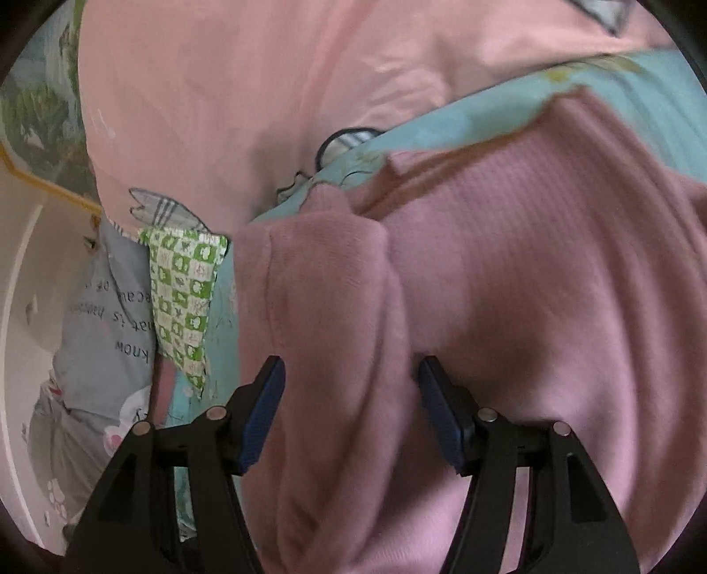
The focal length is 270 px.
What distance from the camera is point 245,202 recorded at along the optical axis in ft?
1.01

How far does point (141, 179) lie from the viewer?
0.25 metres

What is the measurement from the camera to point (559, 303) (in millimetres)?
73

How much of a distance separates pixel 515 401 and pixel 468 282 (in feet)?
0.16

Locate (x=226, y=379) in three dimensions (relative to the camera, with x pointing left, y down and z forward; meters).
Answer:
(0.185, 0.130, 0.362)

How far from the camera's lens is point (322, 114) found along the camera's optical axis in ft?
0.57

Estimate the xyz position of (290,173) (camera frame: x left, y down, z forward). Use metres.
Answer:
(0.060, -0.120, 0.252)

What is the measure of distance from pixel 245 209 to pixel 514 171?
318mm

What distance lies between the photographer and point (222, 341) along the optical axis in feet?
1.26

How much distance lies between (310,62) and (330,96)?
3.3 cm

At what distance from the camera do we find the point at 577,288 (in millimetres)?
68

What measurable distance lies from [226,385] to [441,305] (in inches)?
14.16

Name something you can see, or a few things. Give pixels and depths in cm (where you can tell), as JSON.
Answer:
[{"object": "grey printed garment", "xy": [102, 318]}, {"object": "green checked cloth", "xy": [183, 291], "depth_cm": 44.2}, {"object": "sweater", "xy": [530, 309], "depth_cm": 8.1}]

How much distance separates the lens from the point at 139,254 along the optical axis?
0.48 metres

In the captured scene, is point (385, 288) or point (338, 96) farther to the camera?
point (338, 96)

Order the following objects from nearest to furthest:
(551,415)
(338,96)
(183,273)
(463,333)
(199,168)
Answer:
1. (551,415)
2. (463,333)
3. (338,96)
4. (199,168)
5. (183,273)

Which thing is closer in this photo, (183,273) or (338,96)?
(338,96)

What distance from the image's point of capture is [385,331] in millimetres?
112
